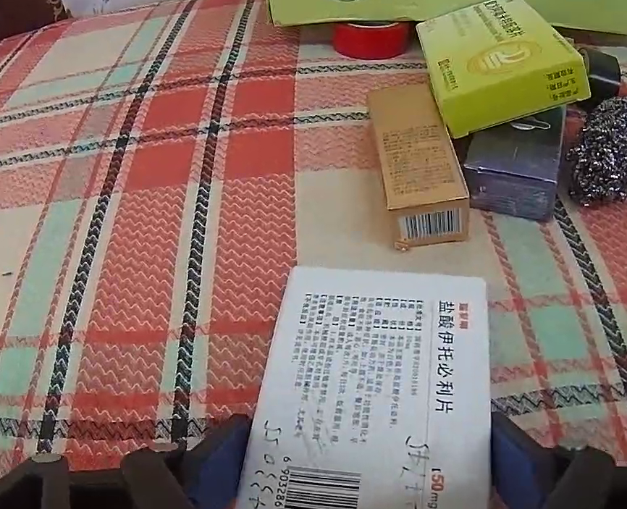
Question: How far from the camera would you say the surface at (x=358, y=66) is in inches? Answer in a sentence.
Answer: It's 12 in away.

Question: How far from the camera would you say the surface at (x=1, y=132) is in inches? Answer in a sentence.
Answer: It's 12 in away.

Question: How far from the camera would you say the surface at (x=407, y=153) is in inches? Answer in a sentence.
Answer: It's 8 in away.

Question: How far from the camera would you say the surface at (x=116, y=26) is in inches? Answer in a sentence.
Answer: It's 15 in away.

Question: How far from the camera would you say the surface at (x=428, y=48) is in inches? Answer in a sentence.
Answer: It's 10 in away.

